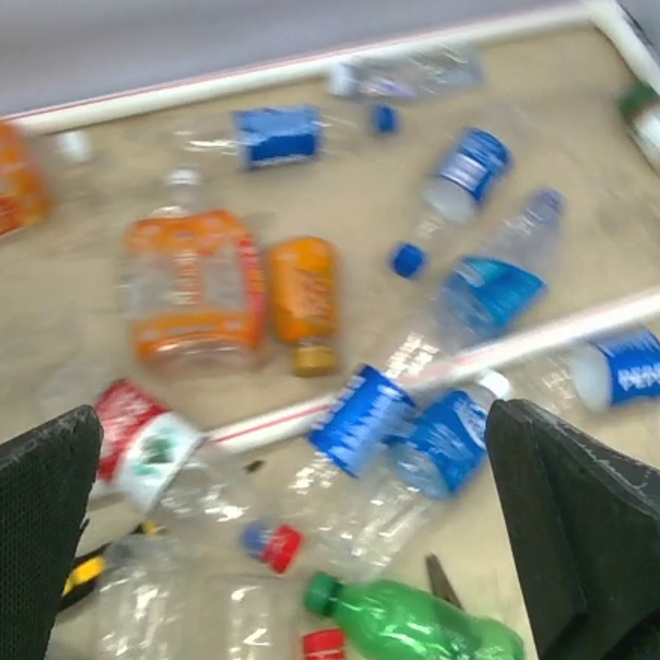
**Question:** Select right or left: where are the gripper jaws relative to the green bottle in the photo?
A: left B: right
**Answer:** A

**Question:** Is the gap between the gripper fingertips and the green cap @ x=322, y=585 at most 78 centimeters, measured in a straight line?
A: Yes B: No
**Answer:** A

